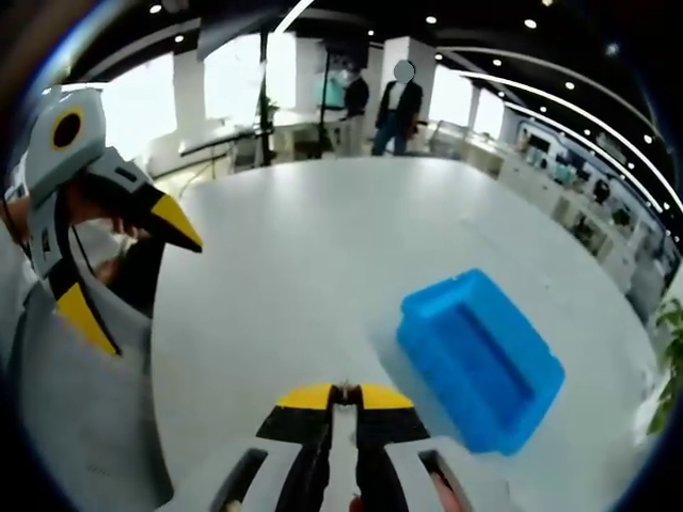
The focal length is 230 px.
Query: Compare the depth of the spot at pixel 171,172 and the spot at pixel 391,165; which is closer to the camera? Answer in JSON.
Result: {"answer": "spot at pixel 391,165"}
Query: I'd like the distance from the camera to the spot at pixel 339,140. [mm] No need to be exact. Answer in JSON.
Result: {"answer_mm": 2008}
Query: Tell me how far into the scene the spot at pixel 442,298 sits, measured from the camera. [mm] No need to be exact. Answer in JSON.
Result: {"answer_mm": 234}
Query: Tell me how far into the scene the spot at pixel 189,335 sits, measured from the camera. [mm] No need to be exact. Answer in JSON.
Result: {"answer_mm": 208}
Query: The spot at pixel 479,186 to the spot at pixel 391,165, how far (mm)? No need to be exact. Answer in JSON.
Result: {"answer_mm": 327}
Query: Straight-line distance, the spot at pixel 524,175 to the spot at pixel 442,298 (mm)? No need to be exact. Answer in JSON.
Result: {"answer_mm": 2262}
